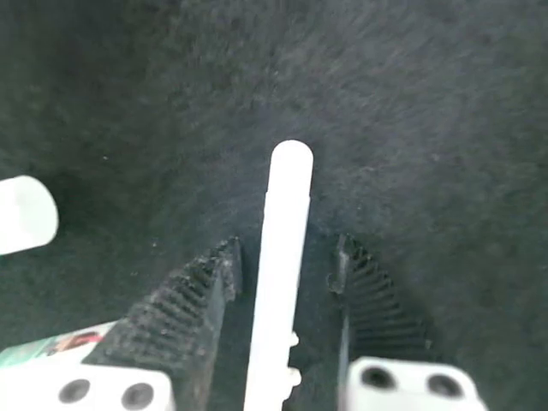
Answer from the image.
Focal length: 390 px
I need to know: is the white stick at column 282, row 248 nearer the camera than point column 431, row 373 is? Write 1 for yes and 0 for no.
0

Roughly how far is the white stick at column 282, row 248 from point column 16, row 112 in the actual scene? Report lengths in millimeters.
About 89mm apart.

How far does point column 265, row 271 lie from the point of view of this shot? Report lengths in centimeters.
Approximately 11.7cm.

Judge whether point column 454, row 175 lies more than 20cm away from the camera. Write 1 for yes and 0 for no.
0

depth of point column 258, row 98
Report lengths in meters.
It's about 0.113m away.

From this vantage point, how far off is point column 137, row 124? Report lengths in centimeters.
Roughly 11.6cm.

